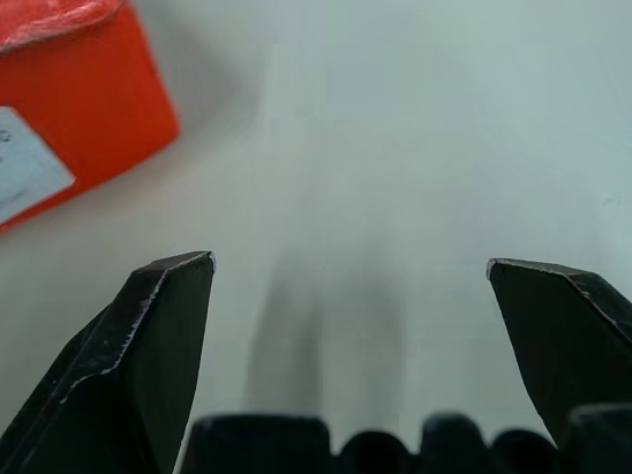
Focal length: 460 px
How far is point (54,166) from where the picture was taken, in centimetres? Around 14.4 centimetres.
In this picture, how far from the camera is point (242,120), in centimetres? Around 17.7 centimetres.
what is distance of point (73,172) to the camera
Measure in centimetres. Around 15.0 centimetres.
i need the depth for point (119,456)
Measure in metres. Around 0.061 metres.
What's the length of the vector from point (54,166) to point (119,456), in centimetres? Around 11.3 centimetres.
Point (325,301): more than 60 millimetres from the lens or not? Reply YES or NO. YES.
